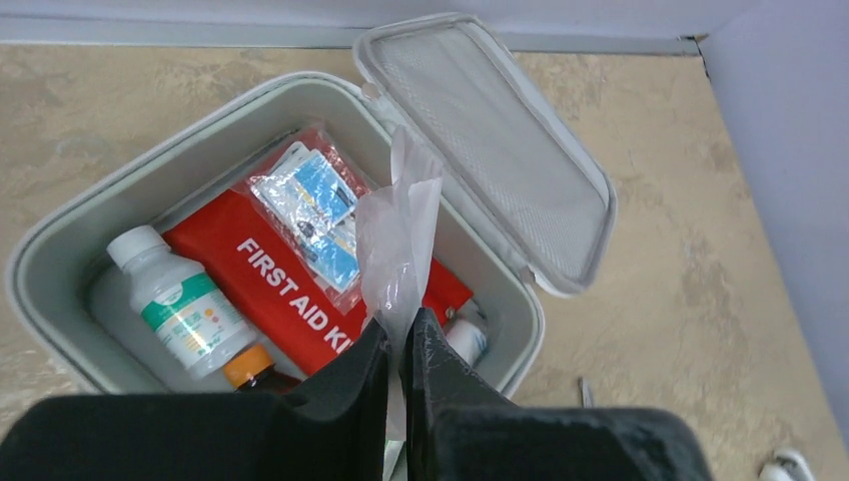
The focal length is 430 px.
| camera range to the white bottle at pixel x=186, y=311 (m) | 0.25 |
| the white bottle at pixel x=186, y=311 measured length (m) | 0.10 |
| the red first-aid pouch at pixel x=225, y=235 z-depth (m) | 0.30 |
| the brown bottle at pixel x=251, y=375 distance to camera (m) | 0.27 |
